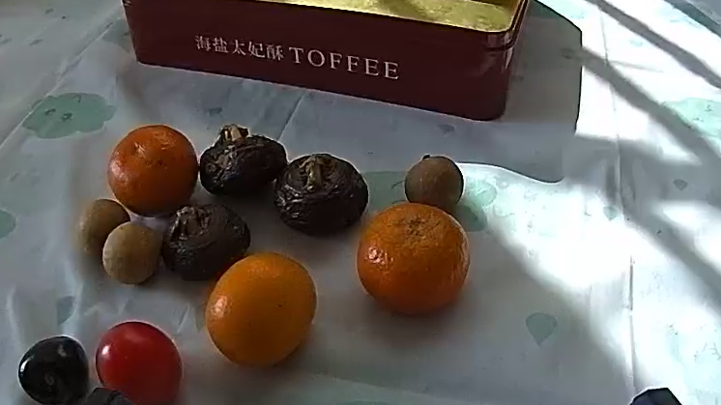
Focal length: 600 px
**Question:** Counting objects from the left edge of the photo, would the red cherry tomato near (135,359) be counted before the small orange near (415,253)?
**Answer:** yes

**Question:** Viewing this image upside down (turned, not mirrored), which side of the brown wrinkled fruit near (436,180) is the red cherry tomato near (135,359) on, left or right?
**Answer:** right

